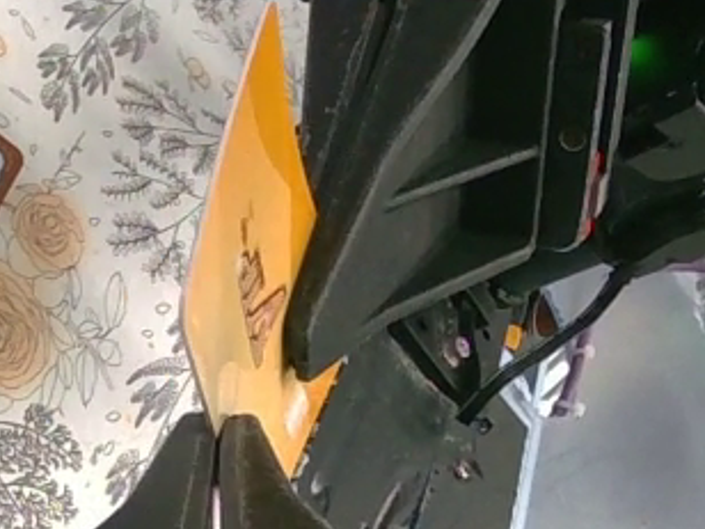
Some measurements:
camera range to the spot at pixel x=557, y=390: 20.9 in
camera range to the spot at pixel x=598, y=207: 9.1 in
camera range to the spot at pixel x=257, y=99: 5.7 in
camera range to the spot at pixel x=488, y=411: 18.3 in
